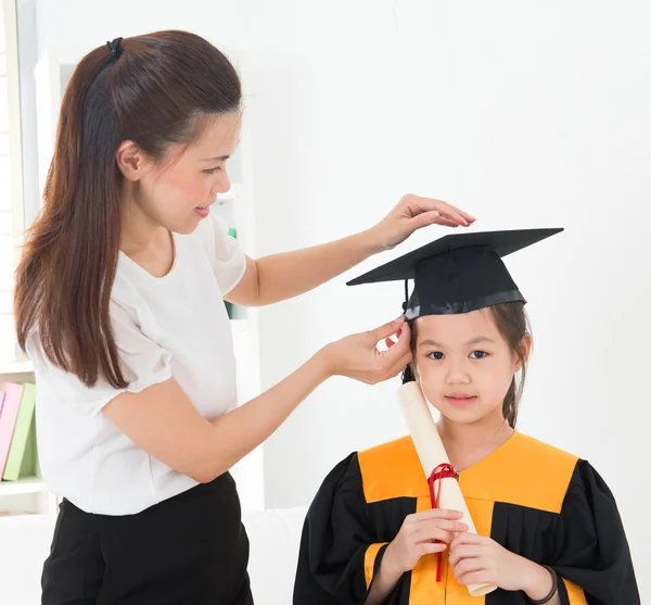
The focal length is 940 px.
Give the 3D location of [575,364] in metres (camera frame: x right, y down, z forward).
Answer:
(0.46, 0.11, 1.74)

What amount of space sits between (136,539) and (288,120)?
6.86ft

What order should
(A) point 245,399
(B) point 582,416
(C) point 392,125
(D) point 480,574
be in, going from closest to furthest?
1. (D) point 480,574
2. (B) point 582,416
3. (C) point 392,125
4. (A) point 245,399

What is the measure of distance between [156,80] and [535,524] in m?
0.82

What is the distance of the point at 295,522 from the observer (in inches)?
87.9

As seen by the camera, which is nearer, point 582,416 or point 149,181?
point 149,181

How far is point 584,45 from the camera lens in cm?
162

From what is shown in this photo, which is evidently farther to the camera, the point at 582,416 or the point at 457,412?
the point at 582,416

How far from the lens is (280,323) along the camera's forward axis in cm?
340

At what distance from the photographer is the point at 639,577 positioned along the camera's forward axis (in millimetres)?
1614

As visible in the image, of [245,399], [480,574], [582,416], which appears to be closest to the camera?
[480,574]

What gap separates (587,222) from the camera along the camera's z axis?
1656 mm

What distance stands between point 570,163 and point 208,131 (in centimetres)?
70

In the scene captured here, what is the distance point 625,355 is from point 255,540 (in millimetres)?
976

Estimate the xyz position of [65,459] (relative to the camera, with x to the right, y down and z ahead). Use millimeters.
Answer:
(-382, 231, 1382)

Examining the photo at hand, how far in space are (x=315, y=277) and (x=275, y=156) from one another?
161 cm

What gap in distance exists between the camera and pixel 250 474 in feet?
11.0

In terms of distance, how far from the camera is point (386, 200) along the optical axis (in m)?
2.52

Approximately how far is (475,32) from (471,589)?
1.20 meters

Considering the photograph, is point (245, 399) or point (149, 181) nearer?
point (149, 181)

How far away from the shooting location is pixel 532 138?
5.88 feet

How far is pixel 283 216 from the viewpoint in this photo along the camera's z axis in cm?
331

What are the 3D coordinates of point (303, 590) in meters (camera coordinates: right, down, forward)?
(-0.04, 0.46, 1.49)
